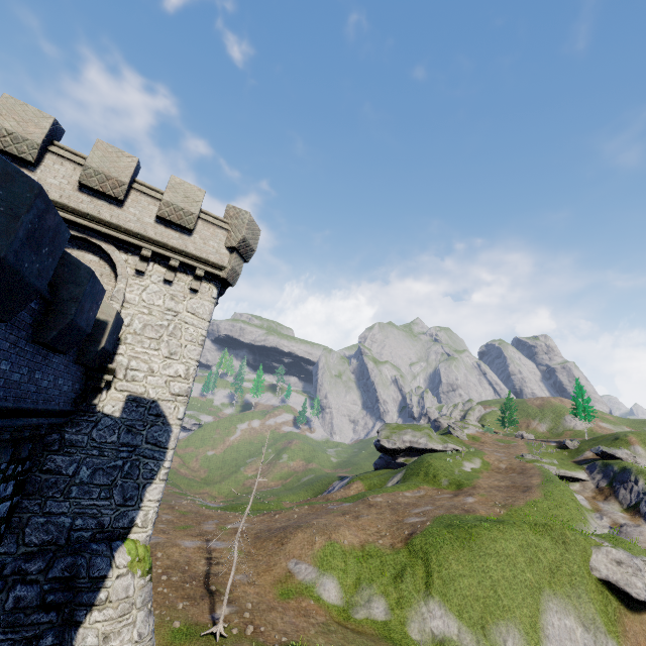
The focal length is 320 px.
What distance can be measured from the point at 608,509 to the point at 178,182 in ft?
158

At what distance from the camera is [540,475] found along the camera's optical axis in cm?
3650

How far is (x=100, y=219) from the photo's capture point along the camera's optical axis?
11422mm

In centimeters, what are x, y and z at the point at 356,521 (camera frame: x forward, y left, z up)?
(2700, -283, -1658)

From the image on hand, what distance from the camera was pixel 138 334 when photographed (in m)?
11.8

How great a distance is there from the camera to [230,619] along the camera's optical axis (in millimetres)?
16000

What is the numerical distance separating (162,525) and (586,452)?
192ft

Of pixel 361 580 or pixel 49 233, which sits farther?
pixel 361 580

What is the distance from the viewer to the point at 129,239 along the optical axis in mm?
11875

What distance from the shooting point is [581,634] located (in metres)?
18.6

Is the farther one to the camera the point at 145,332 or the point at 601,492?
the point at 601,492

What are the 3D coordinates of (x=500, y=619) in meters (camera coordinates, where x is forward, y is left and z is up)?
(18.84, -10.33, -17.28)

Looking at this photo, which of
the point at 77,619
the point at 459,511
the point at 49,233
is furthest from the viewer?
the point at 459,511

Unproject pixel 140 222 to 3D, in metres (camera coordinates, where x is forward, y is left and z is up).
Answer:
(12.15, 6.85, 3.78)

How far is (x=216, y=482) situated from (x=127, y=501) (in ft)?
242

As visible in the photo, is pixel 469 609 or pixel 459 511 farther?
pixel 459 511

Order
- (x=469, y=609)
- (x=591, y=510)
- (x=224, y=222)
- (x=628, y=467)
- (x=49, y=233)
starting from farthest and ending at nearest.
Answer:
(x=628, y=467)
(x=591, y=510)
(x=469, y=609)
(x=224, y=222)
(x=49, y=233)

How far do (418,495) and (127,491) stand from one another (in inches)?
1212

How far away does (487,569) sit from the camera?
20.8 metres

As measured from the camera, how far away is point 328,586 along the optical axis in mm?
20484

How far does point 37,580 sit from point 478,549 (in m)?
23.8

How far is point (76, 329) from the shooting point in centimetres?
726

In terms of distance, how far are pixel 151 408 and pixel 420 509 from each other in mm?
26301
